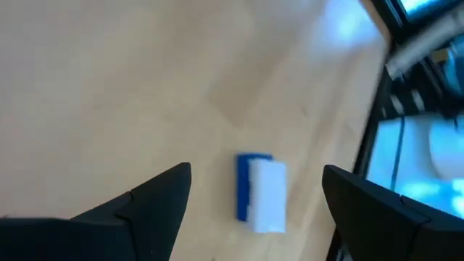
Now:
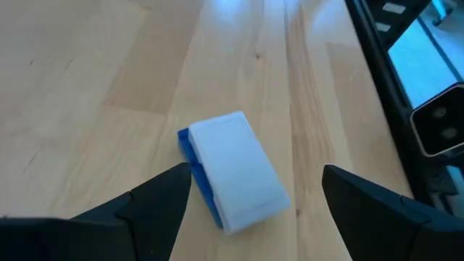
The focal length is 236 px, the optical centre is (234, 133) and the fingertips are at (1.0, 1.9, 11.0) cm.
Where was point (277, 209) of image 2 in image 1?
[279, 231]
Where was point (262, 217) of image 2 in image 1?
[272, 231]
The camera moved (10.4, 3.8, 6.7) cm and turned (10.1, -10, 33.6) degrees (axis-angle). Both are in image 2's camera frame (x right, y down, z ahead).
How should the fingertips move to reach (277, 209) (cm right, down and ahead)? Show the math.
In image 1: (279, 231)
Lens distortion: small
Without the rotation = (279, 231) rotated by (-10.1, 10, -33.6) degrees = (396, 228)
Shift in x = 396 - 277 = 119 px
Pixels from centre = 396 - 234 = 162 px
Depth = (focal length · move right - pixels from centre · move ahead) / shift = (236 · 10.4 - 162 · 6.7) / 119 = (2454.4 - 1085.4) / 119 = 1369 / 119 = 11.5 cm
Right of the camera = (x - centre x) · depth / focal length = (277 - 234) · 11.5 / 236 = 2.1 cm
Down from the camera = (y - centre y) · depth / focal length = (209 - 133) · 11.5 / 236 = 3.7 cm
From the fingertips = (right, down, depth) - fingertips = (2.1, 3.7, 11.5) - (1.0, 1.9, 11.0) = (1.1, 1.8, 0.5) cm
Between the fingers? no
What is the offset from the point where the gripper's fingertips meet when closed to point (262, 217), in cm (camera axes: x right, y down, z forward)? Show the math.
In image 1: (272, 231)
Lens distortion: small
Without the rotation = (272, 231) rotated by (-10.1, 10, -33.6) degrees = (389, 233)
Shift in x = 389 - 262 = 127 px
Pixels from centre = 389 - 234 = 155 px
Depth = (focal length · move right - pixels from centre · move ahead) / shift = (236 · 10.4 - 155 · 6.7) / 127 = (2454.4 - 1038.5) / 127 = 1415.9 / 127 = 11.1 cm
Right of the camera = (x - centre x) · depth / focal length = (262 - 234) · 11.1 / 236 = 1.3 cm
Down from the camera = (y - centre y) · depth / focal length = (217 - 133) · 11.1 / 236 = 4.0 cm
From the fingertips = (right, down, depth) - fingertips = (1.3, 4.0, 11.1) - (1.0, 1.9, 11.0) = (0.3, 2.1, 0.1) cm
Between the fingers? no
